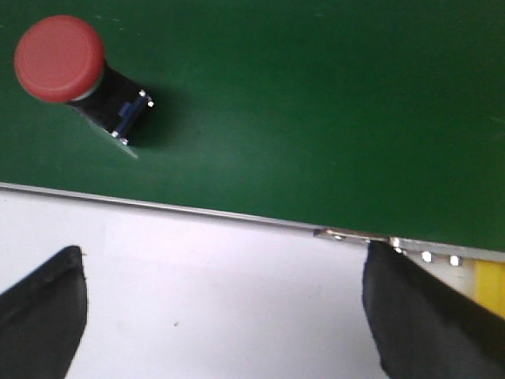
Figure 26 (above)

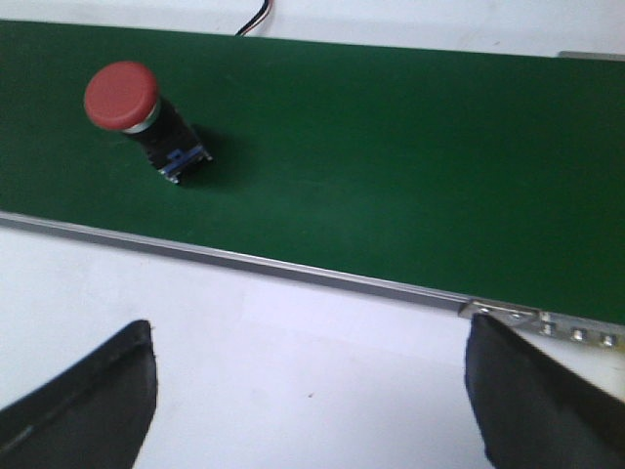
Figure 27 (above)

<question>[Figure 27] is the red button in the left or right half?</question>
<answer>left</answer>
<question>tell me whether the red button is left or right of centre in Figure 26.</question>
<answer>left</answer>
